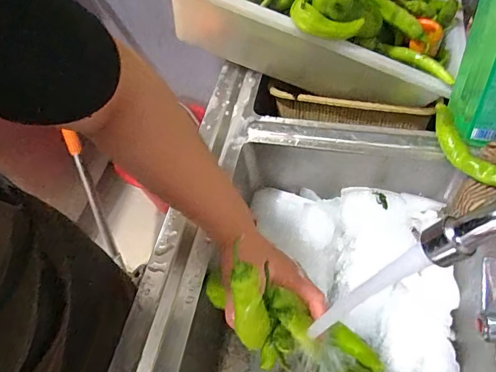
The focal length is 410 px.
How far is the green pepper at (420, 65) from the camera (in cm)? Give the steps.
Edges: (386, 47), (454, 79)
Physical size ~ 11.2 cm
Size in pixels = sqrt((454 - 386)**2 + (79 - 47)**2) = 75 px
Depth = focal length * physical size / size in pixels = 410 * 11.2 / 75 = 61.2 cm
